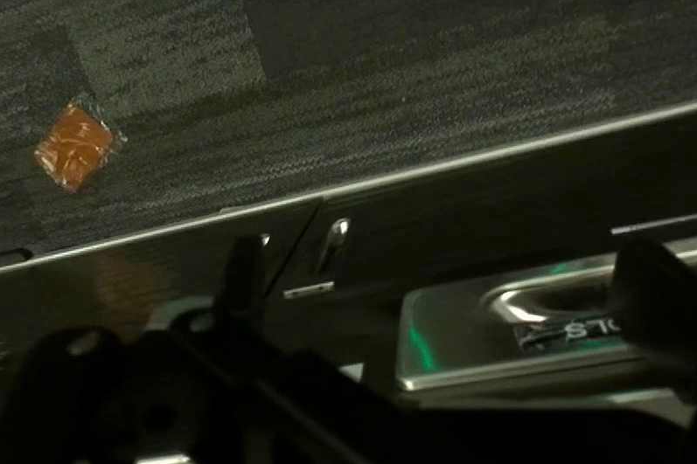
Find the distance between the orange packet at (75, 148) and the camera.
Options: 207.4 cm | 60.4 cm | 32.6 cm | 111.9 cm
111.9 cm
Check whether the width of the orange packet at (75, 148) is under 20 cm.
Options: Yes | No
Yes
